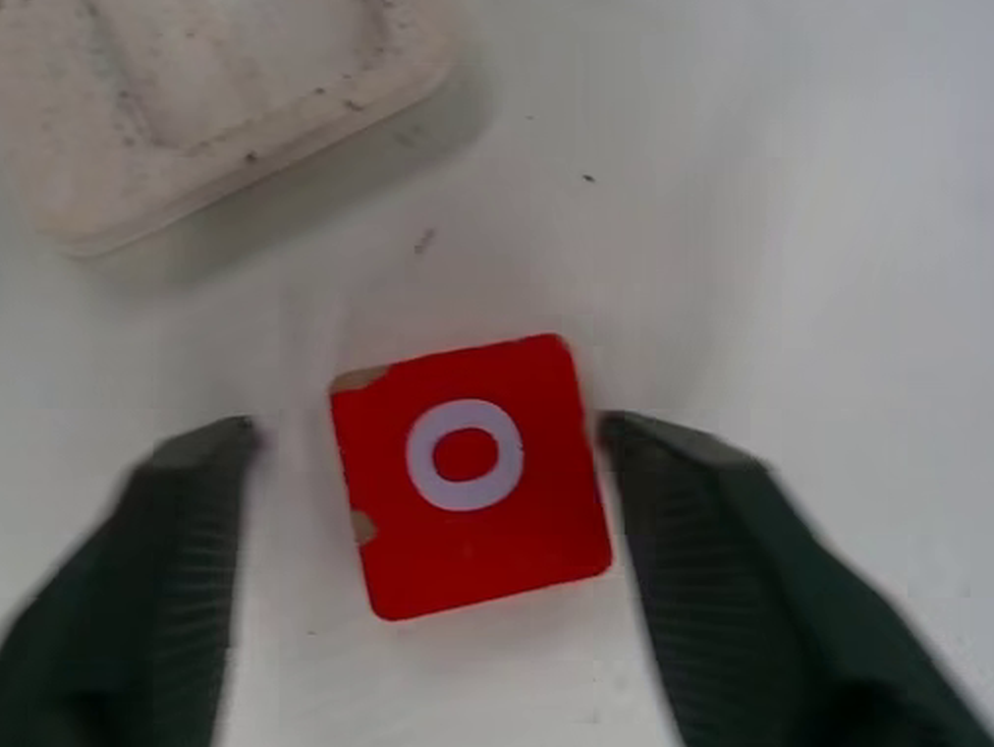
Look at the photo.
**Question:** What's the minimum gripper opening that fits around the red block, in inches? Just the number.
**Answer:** 1.3

